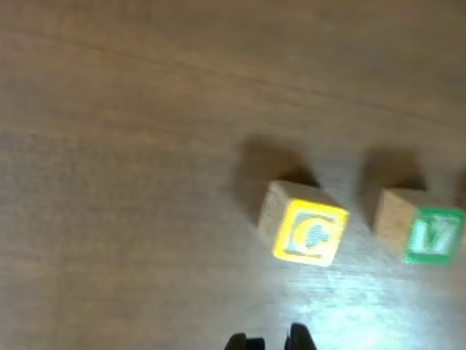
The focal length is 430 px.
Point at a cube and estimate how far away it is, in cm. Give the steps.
Pixel: (302, 222)
Edges: (262, 212), (342, 235)
Apparent size = √((342 − 262)² + (235 − 212)²) = 83 px
Actual size ≈ 4.2 cm
Distance from the camera = focal length × actual size ÷ apparent size = 430 × 4.2 ÷ 83 = 21.8 cm
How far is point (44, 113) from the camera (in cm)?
18.3
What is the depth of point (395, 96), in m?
0.22
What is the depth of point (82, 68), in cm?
18.0
